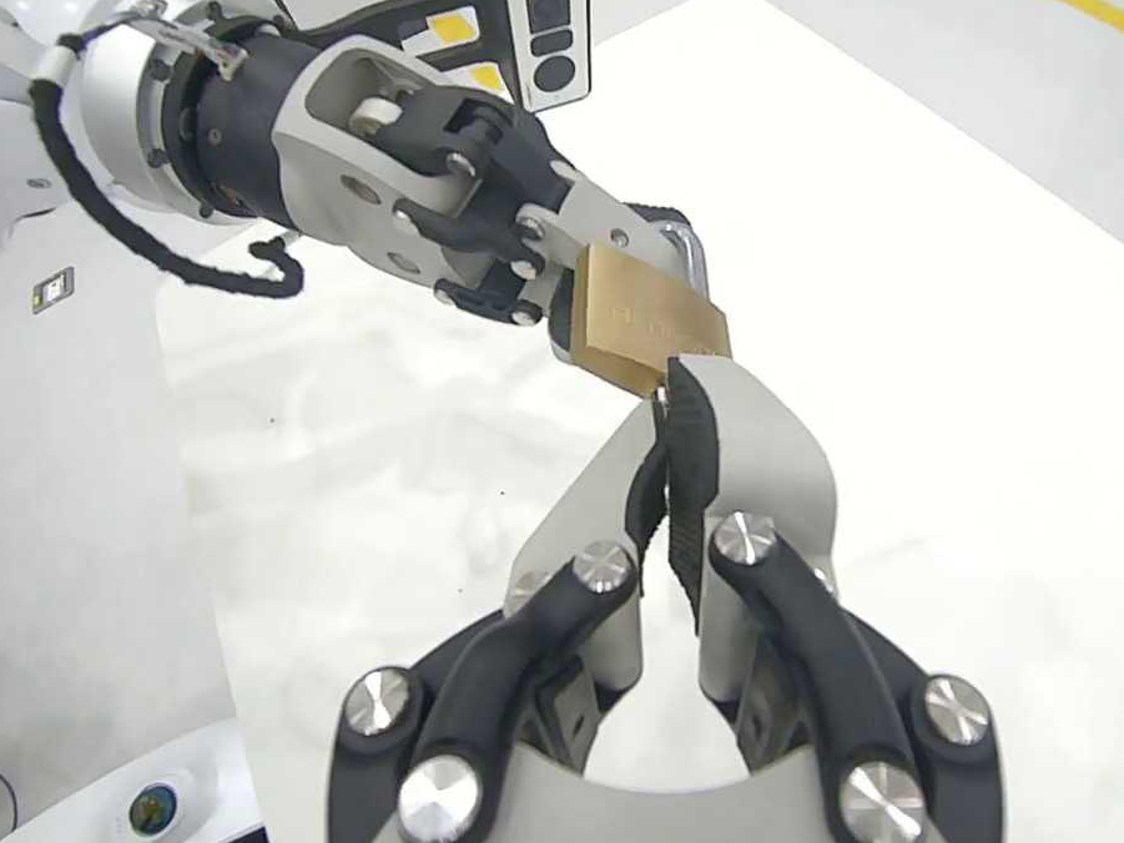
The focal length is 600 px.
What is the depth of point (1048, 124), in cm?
143.2
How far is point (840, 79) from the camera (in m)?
0.478
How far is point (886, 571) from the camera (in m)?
0.301
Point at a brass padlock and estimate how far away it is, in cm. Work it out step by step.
Position in the image: (650, 323)
Endpoints: (619, 387), (668, 274)
Size in pixels = sqrt((668 - 619)^2 + (387 - 274)^2) = 123 px
True size ≈ 3.8 cm
Depth = focal length * true size / size in pixels = 600 * 3.8 / 123 = 18.5 cm
